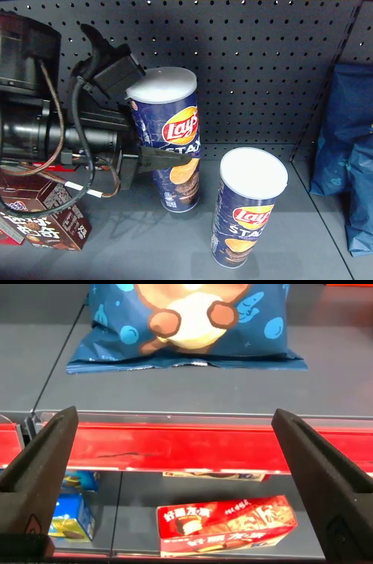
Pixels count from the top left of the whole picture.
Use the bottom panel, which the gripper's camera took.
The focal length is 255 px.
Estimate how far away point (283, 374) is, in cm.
21.1
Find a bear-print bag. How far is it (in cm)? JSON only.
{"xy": [183, 323], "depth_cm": 17.7}
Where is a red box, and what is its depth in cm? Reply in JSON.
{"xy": [226, 525], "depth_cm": 41.9}
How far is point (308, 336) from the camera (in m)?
0.24
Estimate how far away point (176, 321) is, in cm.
17.6
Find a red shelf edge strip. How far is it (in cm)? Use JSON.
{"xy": [160, 443], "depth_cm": 19.6}
